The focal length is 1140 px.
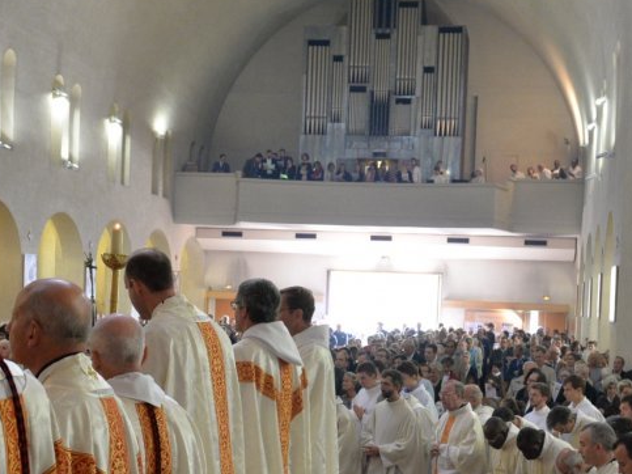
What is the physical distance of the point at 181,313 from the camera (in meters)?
4.94

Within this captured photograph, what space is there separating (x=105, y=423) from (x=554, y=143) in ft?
105

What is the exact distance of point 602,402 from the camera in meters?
13.1

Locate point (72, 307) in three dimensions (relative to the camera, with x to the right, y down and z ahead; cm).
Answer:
(-71, 21, 337)

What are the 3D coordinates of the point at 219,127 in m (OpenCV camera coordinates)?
(-2.99, -3.36, 36.12)

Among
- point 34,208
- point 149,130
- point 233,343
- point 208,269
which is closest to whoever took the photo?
point 233,343

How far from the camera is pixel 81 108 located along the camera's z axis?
25359 mm

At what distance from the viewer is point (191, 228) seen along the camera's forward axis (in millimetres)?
34300

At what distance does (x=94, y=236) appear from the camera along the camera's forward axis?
87.1ft

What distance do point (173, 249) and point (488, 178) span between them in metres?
9.59

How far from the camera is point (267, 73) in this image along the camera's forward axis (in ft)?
118

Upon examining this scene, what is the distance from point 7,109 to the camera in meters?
22.6

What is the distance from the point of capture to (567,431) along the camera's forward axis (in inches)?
341

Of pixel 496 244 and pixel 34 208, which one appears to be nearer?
pixel 34 208

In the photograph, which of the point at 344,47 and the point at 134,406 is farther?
the point at 344,47

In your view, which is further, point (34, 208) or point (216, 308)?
point (216, 308)

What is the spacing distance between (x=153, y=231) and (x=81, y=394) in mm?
27731

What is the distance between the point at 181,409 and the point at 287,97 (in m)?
32.1

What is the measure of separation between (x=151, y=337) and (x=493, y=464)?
4728 mm

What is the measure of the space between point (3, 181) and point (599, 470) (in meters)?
17.3

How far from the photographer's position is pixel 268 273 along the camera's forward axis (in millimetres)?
35860

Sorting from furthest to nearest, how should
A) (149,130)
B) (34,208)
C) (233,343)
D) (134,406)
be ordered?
(149,130) → (34,208) → (233,343) → (134,406)

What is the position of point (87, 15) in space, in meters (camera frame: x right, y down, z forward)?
(-4.76, -4.59, 24.57)
